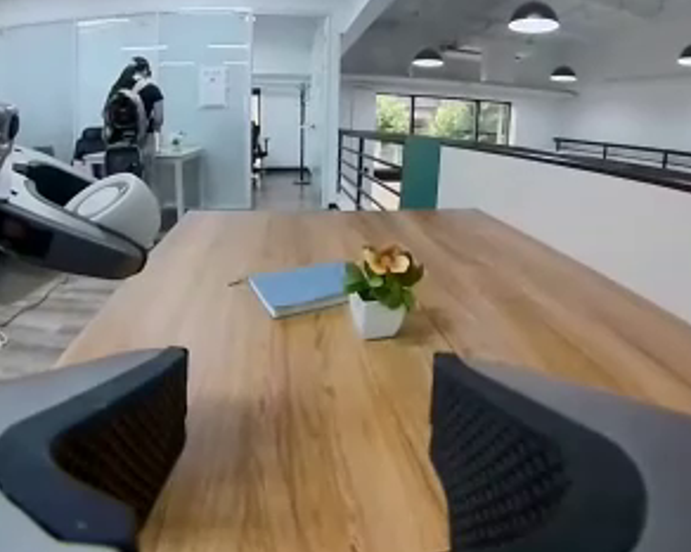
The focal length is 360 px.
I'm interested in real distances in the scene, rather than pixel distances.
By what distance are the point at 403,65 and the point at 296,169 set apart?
2380 mm

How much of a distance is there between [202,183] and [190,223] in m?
3.36

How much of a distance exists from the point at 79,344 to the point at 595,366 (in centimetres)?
72.2

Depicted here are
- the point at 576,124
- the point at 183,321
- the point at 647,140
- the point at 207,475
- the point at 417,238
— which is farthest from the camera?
the point at 576,124

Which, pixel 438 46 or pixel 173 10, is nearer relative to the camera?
pixel 173 10

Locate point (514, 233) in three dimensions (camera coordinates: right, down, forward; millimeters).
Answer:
(496, -108, 1003)

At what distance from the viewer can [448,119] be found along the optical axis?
17.320ft

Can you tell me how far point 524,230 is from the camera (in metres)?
1.02

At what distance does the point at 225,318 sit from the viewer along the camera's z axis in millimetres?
553

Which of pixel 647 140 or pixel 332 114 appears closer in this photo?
pixel 332 114

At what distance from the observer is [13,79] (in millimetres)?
2945

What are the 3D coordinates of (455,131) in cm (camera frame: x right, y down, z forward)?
(184.1, -228.1, 538.2)

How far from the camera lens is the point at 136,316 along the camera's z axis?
527mm

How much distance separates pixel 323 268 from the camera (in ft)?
2.37

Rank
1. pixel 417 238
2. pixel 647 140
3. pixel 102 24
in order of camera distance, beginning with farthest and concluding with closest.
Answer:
pixel 647 140 → pixel 102 24 → pixel 417 238

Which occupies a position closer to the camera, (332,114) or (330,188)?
(332,114)

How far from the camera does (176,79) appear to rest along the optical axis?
11.215ft

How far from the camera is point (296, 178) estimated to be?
17.643ft

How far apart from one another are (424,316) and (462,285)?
0.15 metres

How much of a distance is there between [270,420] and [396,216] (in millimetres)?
848

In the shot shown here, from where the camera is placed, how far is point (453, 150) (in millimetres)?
1387

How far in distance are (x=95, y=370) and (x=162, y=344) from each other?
455 millimetres

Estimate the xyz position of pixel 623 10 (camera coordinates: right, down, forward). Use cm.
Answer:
(455.2, -379.8, 382.9)
